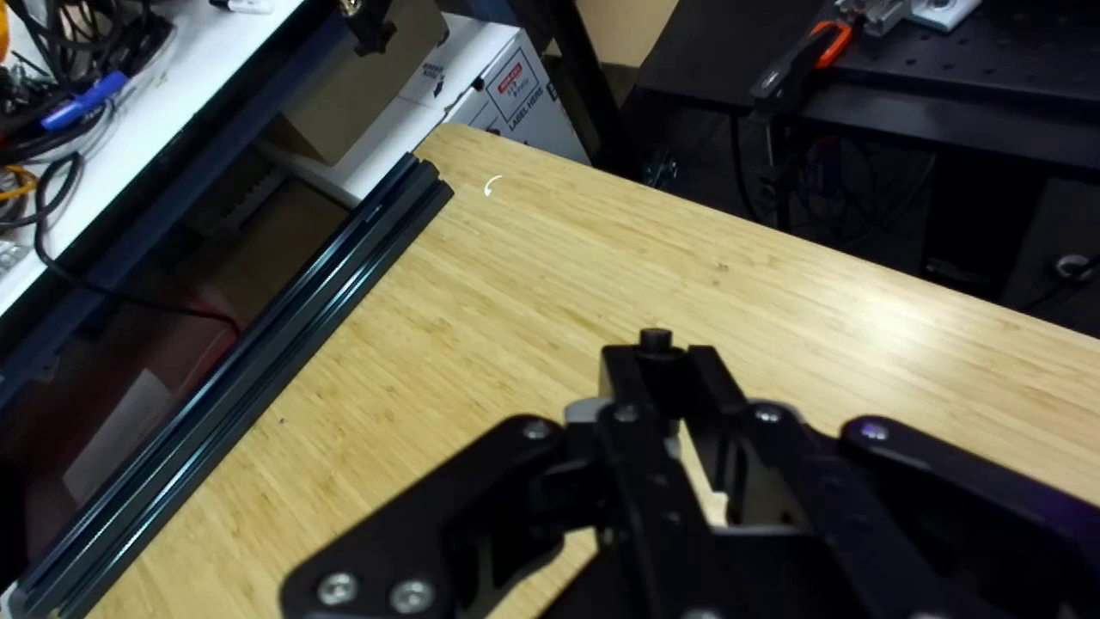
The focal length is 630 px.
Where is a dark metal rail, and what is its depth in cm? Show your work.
Pixel: (258, 370)
Edge pixels: (210, 377), (258, 418)
Size in pixels = sqrt((258 - 210)**2 + (418 - 377)**2) = 63 px
Real size ~ 5.5 cm
Depth = focal length * real size / size in pixels = 630 * 5.5 / 63 = 55.0 cm
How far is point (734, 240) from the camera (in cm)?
47.8
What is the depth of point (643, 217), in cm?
52.3
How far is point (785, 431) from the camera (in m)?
0.12
